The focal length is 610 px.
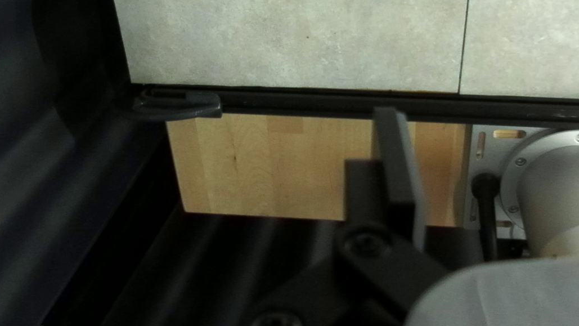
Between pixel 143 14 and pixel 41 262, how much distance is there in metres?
0.41

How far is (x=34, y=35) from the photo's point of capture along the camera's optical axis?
0.67 metres

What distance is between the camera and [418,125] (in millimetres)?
547

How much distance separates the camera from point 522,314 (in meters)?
0.07

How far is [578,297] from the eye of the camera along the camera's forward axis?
0.244ft

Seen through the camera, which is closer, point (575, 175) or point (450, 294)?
point (450, 294)

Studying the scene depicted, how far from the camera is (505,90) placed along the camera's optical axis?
1.680ft

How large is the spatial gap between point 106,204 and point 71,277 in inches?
5.03

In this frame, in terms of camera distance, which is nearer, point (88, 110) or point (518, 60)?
point (518, 60)

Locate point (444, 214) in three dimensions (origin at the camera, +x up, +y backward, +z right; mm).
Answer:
(-51, -598, 154)

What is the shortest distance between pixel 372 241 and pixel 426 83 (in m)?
0.44

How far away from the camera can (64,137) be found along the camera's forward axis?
2.578 ft

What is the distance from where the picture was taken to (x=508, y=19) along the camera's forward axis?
478mm

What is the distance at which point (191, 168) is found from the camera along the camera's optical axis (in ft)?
2.06

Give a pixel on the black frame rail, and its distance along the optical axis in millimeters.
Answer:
(530,107), 513 millimeters

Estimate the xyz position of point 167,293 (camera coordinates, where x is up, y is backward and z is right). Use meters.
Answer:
(-0.183, -0.865, -0.170)

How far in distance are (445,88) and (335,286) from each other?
444mm

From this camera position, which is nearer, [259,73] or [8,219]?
[259,73]
